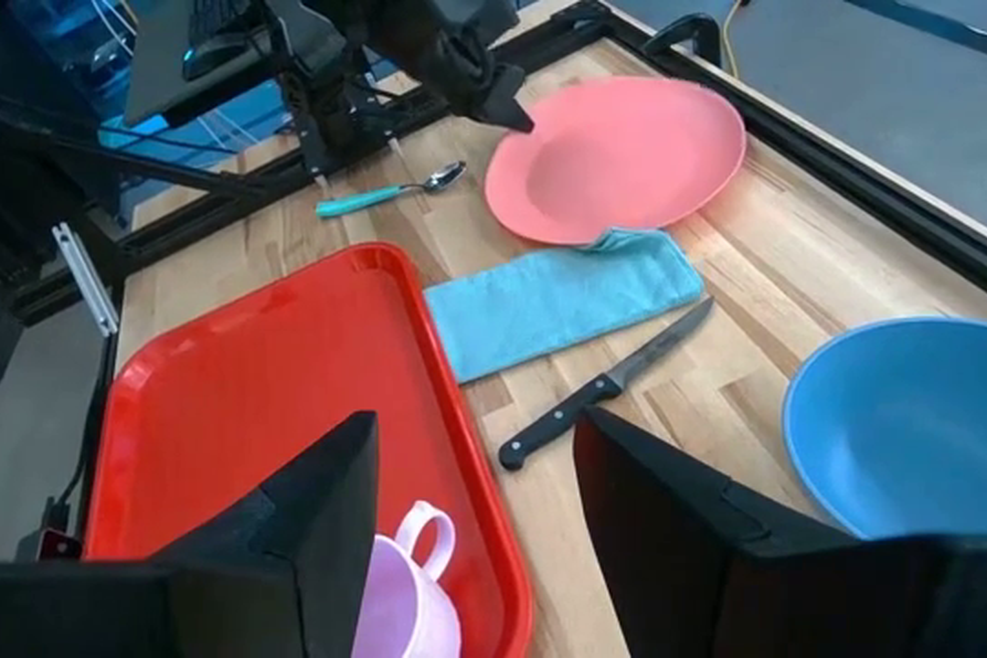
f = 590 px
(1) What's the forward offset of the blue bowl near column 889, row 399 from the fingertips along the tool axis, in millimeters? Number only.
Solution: 222
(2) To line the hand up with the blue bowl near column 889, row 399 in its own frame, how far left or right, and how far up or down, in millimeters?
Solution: 273 to the right and 107 down
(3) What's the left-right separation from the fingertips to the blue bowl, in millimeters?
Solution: 273 to the right
